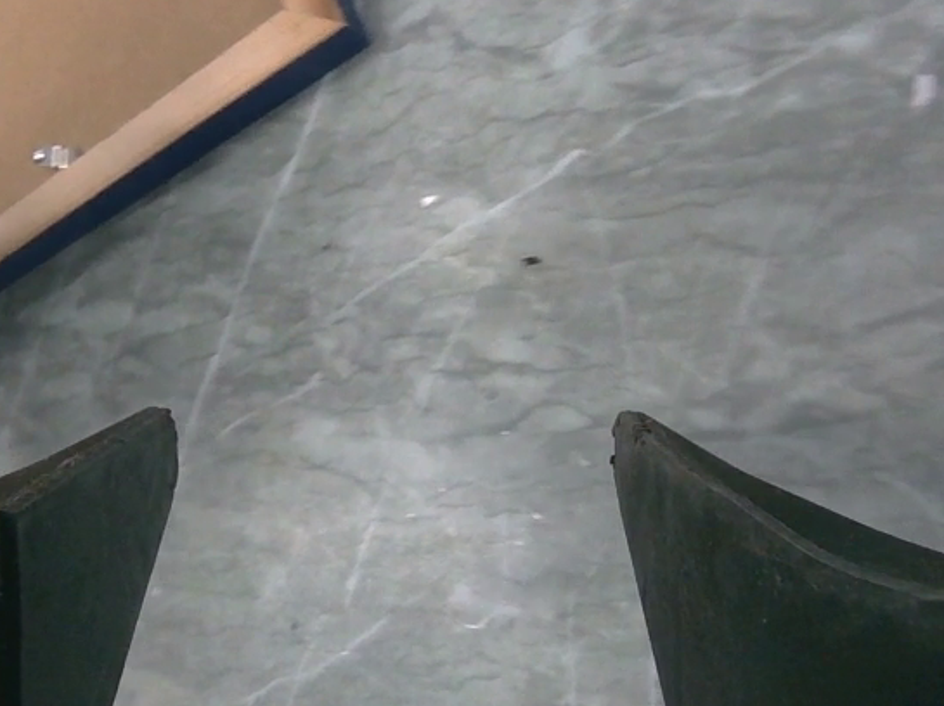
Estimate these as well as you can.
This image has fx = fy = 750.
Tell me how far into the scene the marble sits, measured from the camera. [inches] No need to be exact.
8 inches.
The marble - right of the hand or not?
Yes.
